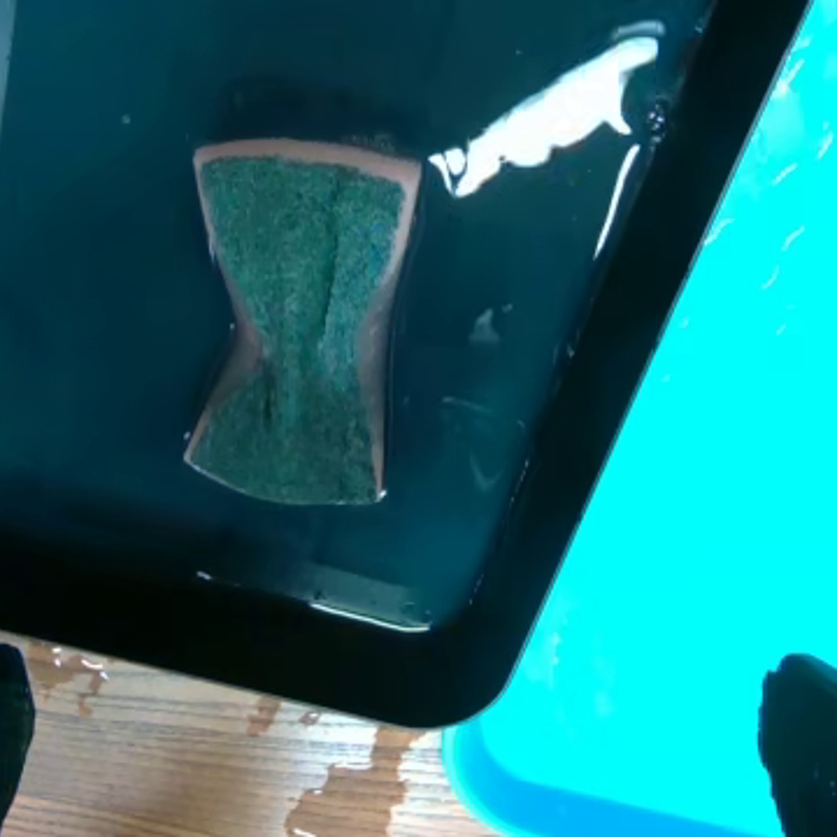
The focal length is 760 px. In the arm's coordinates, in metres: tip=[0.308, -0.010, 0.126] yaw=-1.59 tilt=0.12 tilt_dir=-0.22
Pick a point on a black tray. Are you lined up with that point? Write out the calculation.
Black tray: at (356, 612)
Where the gripper would land: (387, 401)
Offset right in the image ≈ -0.009 m
Offset up in the image ≈ -0.076 m
Image right, in the arm's axes = (cos(yaw), sin(yaw)) = (cos(-1.59), sin(-1.59)) = (-0.019, -1.000)
Image up, in the arm's axes = (-sin(yaw), cos(yaw)) = (1.000, -0.019)
Move = offset right × image right + offset up × image up = -0.009 × (-0.019, -1.000) + (-0.076) × (1.000, -0.019) = (-0.076, 0.010) m
Target = tip + move = (0.308, -0.010) + (-0.076, 0.010) = (0.232, 0.000) m
Length of the move = √((-0.076)² + 0.010²) = 0.077 m
Lined up (within 0.02 m)? 0.077 ≥ 0.02, so no
